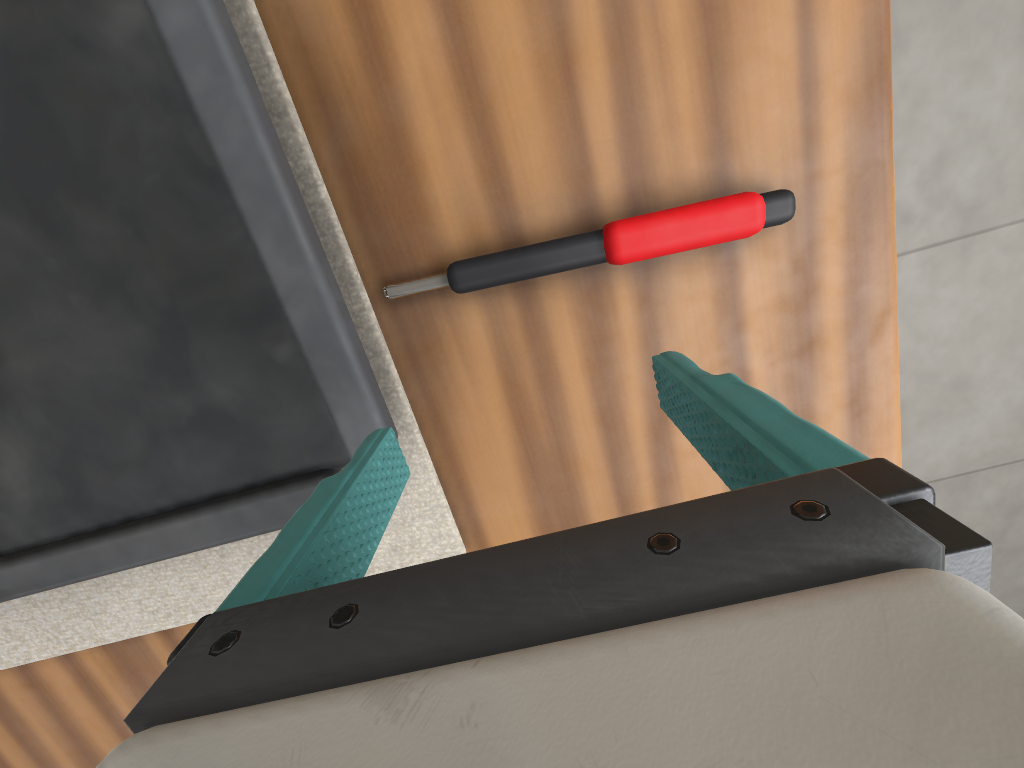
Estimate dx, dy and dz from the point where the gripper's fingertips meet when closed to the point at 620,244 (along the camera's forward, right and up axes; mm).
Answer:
(32, 48, 83)

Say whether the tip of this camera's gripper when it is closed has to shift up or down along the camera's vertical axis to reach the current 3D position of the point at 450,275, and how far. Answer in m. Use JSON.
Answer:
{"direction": "up", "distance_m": 0.070}

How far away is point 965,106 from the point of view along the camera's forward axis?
87.6cm

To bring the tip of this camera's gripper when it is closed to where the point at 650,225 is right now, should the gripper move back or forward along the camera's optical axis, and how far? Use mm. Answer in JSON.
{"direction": "forward", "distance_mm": 30}

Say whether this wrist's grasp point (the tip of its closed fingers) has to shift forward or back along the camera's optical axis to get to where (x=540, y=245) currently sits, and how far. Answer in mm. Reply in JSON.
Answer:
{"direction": "forward", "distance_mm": 40}

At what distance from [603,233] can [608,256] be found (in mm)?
12

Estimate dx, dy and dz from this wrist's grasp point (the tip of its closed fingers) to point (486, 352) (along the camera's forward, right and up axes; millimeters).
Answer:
(73, -21, 33)

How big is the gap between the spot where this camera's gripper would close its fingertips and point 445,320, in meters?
0.095

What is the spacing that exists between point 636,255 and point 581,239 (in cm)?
2.9

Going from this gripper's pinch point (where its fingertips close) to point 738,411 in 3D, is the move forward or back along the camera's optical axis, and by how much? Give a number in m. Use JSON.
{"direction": "back", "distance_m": 0.071}

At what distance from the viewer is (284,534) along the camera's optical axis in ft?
0.403

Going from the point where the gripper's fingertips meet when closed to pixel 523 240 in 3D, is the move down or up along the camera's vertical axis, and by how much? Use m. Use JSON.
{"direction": "up", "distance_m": 0.092}

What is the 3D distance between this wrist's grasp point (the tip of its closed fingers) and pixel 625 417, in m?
0.107

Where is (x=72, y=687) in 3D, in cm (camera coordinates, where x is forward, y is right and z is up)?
(33.8, -33.7, -23.3)

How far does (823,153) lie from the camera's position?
226 mm

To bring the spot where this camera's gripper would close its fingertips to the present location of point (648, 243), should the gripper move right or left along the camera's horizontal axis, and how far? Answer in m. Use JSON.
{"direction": "right", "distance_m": 0.061}

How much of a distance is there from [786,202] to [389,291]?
0.677 feet

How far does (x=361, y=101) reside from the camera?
0.219 metres

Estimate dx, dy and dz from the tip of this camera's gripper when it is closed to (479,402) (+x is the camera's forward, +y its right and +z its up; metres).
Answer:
(0.082, -0.025, 0.003)

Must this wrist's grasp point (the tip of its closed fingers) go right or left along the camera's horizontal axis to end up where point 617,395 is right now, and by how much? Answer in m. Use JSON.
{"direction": "right", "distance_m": 0.058}
